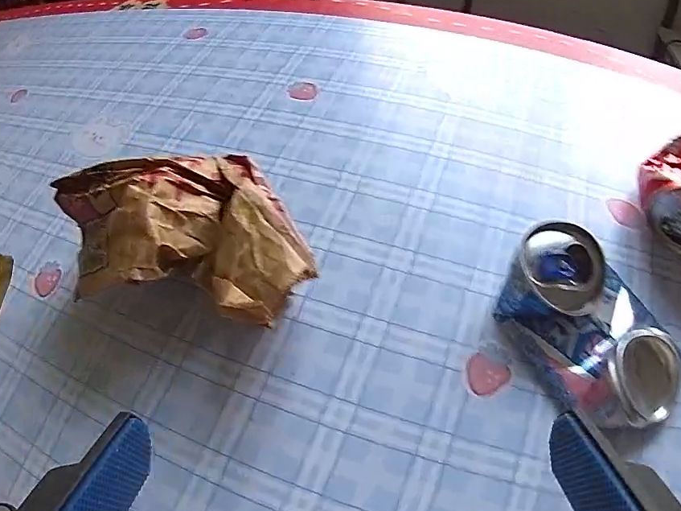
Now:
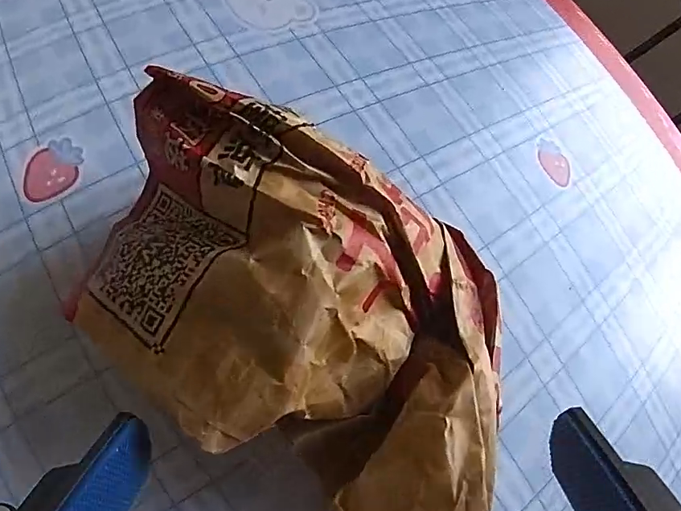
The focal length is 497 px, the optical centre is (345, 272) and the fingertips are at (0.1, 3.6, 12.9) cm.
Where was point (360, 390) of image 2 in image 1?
[204, 234]
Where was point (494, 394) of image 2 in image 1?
[262, 192]
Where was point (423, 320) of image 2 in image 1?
[219, 193]
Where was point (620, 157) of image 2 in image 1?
[352, 54]
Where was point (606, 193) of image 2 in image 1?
[350, 79]
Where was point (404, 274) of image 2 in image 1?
[194, 180]
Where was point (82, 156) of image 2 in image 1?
[58, 263]
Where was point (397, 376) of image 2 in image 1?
[219, 219]
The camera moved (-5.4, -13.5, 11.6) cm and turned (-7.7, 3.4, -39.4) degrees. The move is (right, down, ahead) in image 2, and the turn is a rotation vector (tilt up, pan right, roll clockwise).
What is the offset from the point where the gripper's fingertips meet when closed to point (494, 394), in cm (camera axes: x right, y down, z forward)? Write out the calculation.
Match in image 1: (262, 192)
Lens distortion: small
With the camera's turn undone = (262, 192) rotated by (7.7, -3.4, 39.4) degrees = (326, 79)
Parallax in y = 79 - 394 = -315 px
Pixels from centre = 79 - 272 = -193 px
Depth = (focal length · move down - pixels from centre · move ahead) / parallax = (497 · (-13.5) - (-193) · 11.6) / (-315) = (-6709.5 - (-2238.8)) / (-315) = -4470.7 / (-315) = 14.2 cm
Right of the camera ≈ 4.5 cm
Down from the camera ≈ 3.7 cm
From the fingertips = (right, down, depth) - fingertips = (4.5, 3.7, 14.2) - (0.1, 3.6, 12.9) = (4.4, 0.1, 1.3) cm
Is that point where the fingertips would close? maybe
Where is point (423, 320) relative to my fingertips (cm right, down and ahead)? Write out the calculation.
Match in image 1: (219, 193)
Lens distortion: small
With the camera's turn undone = (219, 193) rotated by (7.7, -3.4, 39.4) degrees = (290, 50)
Parallax in y = 50 - 320 = -270 px
Pixels from centre = 50 - 272 = -222 px
Depth = (focal length · move down - pixels from centre · move ahead) / parallax = (497 · (-13.5) - (-222) · 11.6) / (-270) = (-6709.5 - (-2575.2)) / (-270) = -4134.3 / (-270) = 15.3 cm
Right of the camera = (x - centre x) · depth / focal length = (423 - 345) · 15.3 / 497 = 2.4 cm
Down from the camera = (y - centre y) · depth / focal length = (320 - 272) · 15.3 / 497 = 1.5 cm
From the fingertips = (right, down, depth) - fingertips = (2.4, 1.5, 15.3) - (0.1, 3.6, 12.9) = (2.3, -2.1, 2.4) cm
Is that point where the fingertips would close? no
